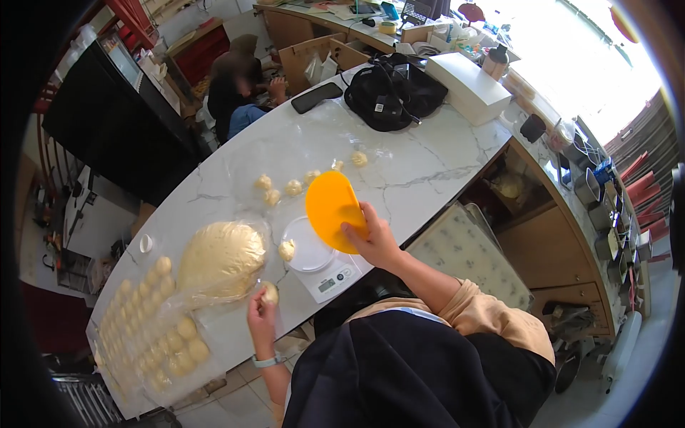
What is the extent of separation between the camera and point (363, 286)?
1171mm

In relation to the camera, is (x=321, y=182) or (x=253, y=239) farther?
(x=253, y=239)

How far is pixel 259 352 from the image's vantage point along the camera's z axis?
14.11 inches

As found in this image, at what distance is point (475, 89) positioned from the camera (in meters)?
0.542

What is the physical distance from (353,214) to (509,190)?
0.949 m

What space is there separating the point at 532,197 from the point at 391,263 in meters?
1.013

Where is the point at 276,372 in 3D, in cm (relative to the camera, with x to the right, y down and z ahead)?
(-14.6, 29.7, 33.6)

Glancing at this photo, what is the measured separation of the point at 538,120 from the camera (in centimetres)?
51.1

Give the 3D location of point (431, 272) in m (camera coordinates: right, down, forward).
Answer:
(0.139, 0.091, 0.356)

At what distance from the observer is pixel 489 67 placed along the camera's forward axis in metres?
0.521

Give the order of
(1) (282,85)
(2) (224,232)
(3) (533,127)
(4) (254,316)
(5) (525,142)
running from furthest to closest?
(1) (282,85) → (5) (525,142) → (3) (533,127) → (2) (224,232) → (4) (254,316)

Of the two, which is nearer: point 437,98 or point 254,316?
point 254,316

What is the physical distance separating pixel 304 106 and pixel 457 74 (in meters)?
0.526

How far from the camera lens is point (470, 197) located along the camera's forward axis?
1138 millimetres

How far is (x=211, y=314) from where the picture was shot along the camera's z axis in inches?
18.76

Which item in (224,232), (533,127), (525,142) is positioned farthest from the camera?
(525,142)

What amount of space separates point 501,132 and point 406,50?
517 mm

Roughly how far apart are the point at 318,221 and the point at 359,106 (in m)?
0.410

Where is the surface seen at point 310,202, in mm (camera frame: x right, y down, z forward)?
(-68, -30, 369)

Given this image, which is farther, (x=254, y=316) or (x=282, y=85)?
(x=282, y=85)

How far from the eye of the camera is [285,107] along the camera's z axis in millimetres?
645

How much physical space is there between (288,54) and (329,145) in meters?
0.824

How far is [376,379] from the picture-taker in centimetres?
18.2
